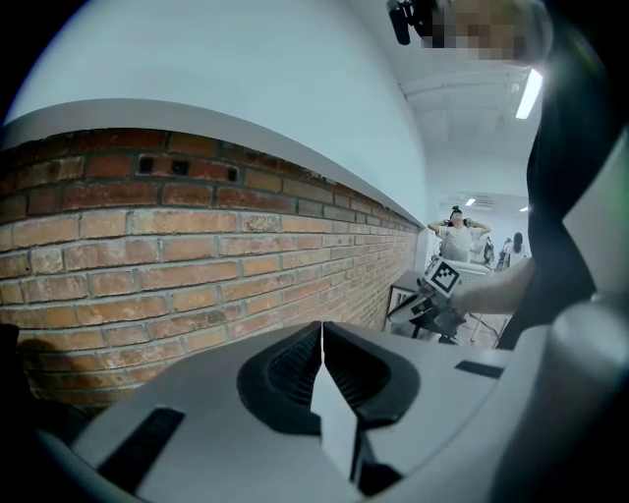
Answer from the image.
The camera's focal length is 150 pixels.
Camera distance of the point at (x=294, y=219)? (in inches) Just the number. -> 18.3
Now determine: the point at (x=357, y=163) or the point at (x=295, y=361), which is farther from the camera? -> point at (x=357, y=163)
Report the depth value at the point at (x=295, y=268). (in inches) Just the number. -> 19.3
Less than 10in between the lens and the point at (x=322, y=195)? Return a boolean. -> false
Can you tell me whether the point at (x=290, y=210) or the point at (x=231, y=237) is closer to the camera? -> point at (x=231, y=237)
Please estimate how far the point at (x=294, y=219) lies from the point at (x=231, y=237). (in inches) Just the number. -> 7.9
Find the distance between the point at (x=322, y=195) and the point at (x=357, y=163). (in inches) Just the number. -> 6.6
